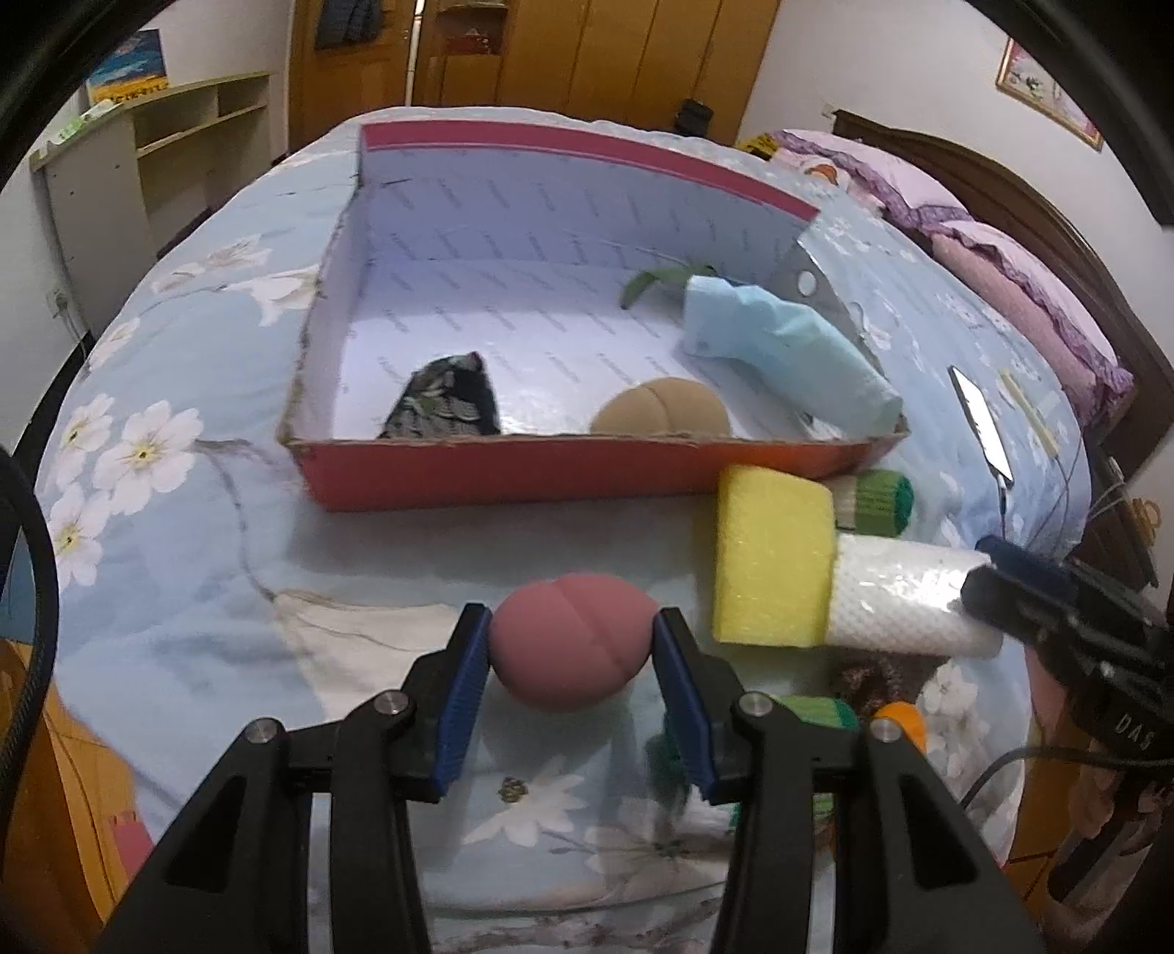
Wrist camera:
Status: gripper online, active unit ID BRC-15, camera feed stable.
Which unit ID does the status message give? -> BRC-15
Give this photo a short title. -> Gripper at work over a floral bed
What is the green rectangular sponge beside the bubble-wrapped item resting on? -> The rectangular sponge is yellow, not green, and it rests on the bed.
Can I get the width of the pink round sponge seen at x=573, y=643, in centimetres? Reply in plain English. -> I'd say 4.1 cm.
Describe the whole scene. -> A gripper holds a rounded pink object above a bed with a blue floral cover. An open box with a few items inside sits on the bed, and a yellow sponge and other small things lie beside it. Pillows, a wooden headboard, shelves and wooden doors are visible around the room.
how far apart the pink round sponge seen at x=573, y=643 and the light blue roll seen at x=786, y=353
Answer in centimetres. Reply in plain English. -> Close to 17.6 cm.
